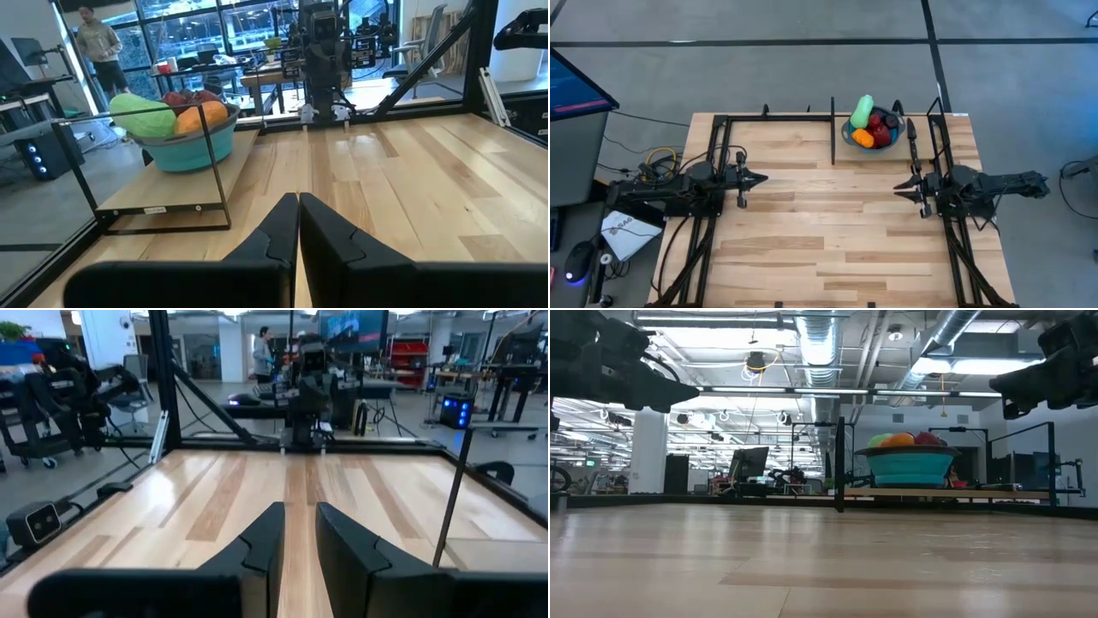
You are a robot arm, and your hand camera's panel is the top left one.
What's nearer the camera in this picture, the spot at pixel 247,175 or the spot at pixel 24,173? Answer: The spot at pixel 247,175.
distance from camera to the spot at pixel 19,222? Answer: 213 cm.
The spot at pixel 39,253 vs the spot at pixel 119,230, which is nearer the lens? Answer: The spot at pixel 119,230.
I need the actual distance from the spot at pixel 119,230 to the spot at pixel 29,155, not the on-screen one. Answer: 335 cm.
How far from the camera would you say the spot at pixel 29,155 is? Answer: 284 cm.
